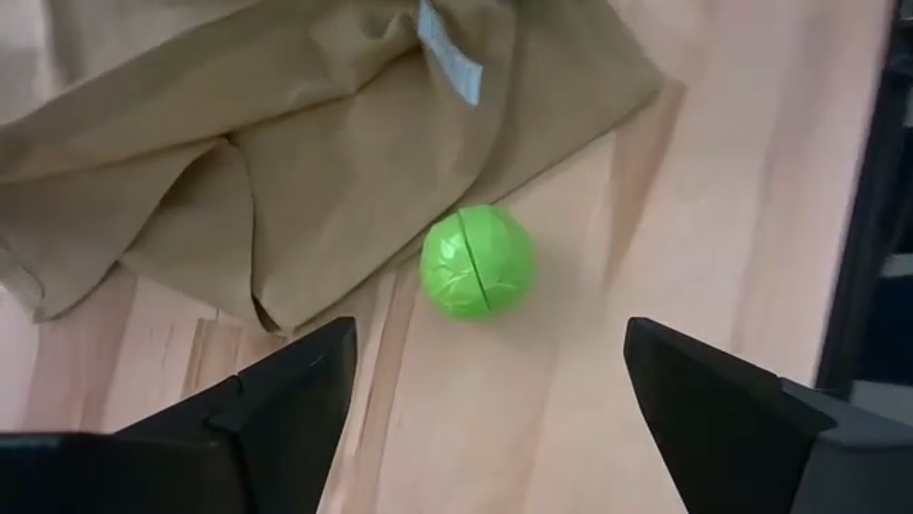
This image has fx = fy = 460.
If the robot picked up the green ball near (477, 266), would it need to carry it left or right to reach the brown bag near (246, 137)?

Left

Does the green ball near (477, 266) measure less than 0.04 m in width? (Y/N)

N

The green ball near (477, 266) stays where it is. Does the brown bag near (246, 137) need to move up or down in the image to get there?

Down

